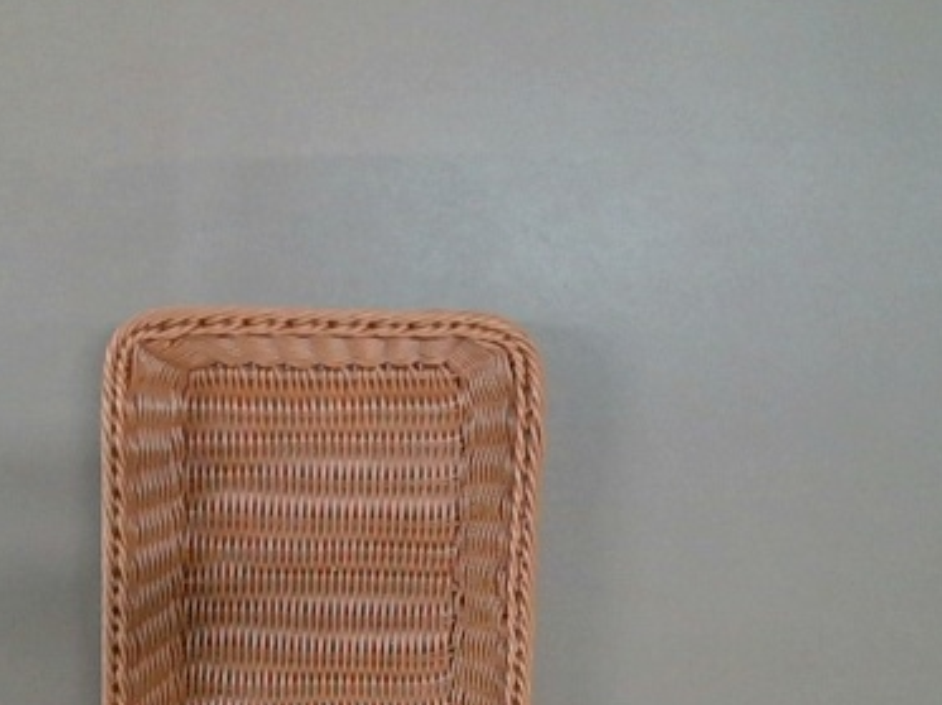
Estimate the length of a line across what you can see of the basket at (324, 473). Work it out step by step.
Actual size ≈ 24.2 cm
Edges: (108, 598), (532, 607)
Apparent size = √((532 − 108)² + (607 − 598)²) = 424 px
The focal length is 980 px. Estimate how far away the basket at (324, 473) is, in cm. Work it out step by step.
Depth = focal length × actual size ÷ apparent size = 980 × 24.2 ÷ 424 = 55.9 cm
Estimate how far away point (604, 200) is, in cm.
59.0
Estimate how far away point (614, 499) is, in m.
0.605
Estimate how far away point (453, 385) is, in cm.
59.6
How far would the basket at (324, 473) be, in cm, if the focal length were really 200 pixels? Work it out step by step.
Depth = focal length × actual size ÷ apparent size = 200 × 24.2 ÷ 424 = 11.4 cm
